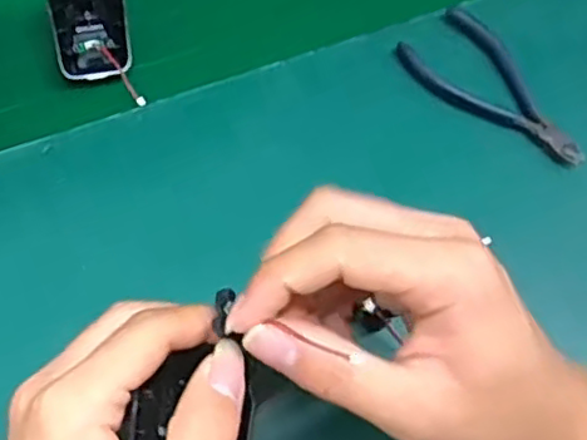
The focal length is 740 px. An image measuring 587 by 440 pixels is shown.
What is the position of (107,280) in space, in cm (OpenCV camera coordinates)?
(-10.3, 3.3, 39.7)

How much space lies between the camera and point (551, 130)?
17.36 inches

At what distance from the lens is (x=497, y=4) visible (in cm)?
48.3

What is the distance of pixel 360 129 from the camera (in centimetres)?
44.9

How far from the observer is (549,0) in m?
0.495

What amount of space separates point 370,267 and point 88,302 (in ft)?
0.661

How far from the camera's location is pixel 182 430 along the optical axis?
0.236 meters

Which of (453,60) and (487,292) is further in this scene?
(453,60)

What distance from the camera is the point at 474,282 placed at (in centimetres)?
24.5

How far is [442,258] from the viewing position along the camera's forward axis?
0.246m

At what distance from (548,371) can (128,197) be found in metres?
0.236

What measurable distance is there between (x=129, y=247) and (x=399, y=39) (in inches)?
8.04

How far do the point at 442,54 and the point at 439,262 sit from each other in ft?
0.807

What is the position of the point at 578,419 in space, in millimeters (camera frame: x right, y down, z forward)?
(92, 65, 268)

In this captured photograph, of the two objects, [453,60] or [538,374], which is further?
[453,60]

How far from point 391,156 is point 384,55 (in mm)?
61

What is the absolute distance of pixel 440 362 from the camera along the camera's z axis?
0.256 m

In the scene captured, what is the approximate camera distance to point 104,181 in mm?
403

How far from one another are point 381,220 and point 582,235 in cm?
20.9

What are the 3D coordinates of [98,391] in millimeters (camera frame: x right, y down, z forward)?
(-65, 57, 239)
